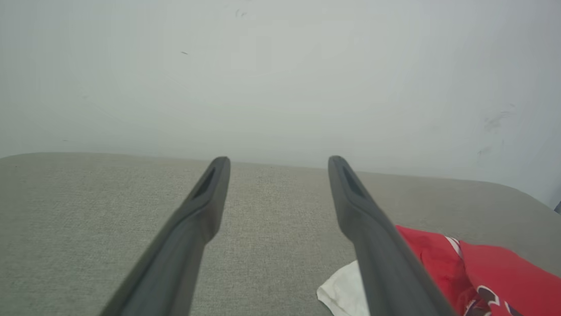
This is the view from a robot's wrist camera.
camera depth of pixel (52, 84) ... 49.8 centimeters
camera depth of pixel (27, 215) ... 28.2 centimeters
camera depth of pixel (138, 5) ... 45.3 centimeters
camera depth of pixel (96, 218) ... 29.3 centimeters
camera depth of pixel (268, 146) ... 62.3 centimeters
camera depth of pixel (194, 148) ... 60.1 centimeters
